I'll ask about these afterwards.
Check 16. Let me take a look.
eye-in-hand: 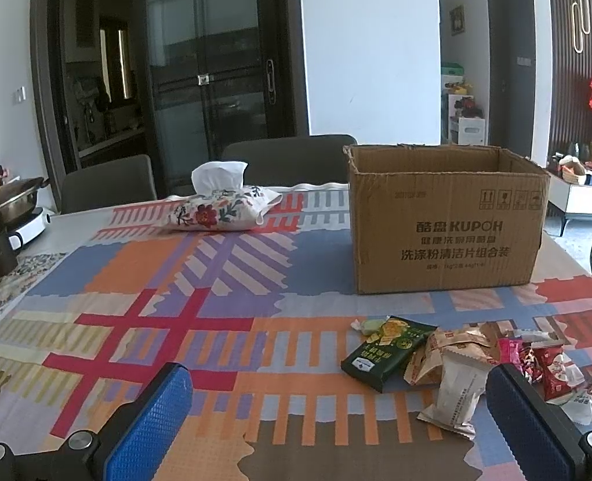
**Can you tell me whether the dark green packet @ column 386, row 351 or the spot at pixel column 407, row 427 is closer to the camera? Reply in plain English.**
The spot at pixel column 407, row 427 is nearer.

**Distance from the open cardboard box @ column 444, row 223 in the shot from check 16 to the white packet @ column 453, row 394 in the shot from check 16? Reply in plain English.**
My estimate is 19.6 centimetres.

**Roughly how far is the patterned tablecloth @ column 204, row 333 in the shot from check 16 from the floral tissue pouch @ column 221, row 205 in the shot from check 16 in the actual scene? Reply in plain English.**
Around 29.8 centimetres, point to point.

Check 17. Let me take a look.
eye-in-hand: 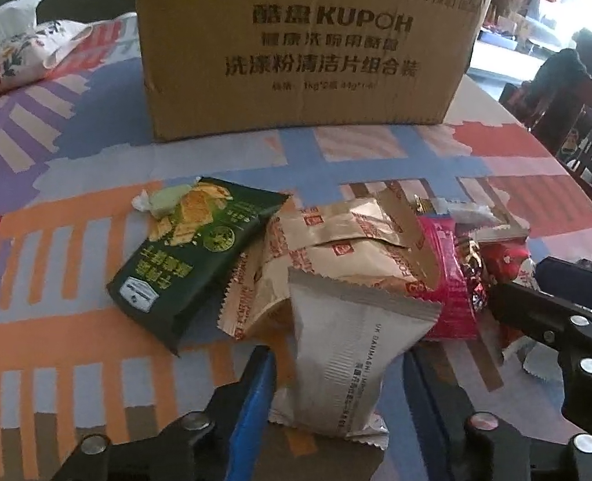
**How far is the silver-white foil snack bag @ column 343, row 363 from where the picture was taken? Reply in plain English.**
Close to 10.8 centimetres.

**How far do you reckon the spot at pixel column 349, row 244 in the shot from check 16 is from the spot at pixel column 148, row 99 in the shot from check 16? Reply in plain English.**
Roughly 158.5 centimetres in a straight line.

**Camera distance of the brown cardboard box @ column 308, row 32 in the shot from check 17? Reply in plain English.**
About 19.3 centimetres.

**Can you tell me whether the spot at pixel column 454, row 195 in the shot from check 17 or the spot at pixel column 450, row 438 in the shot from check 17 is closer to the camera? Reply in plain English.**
Looks like the spot at pixel column 450, row 438 in the shot from check 17.

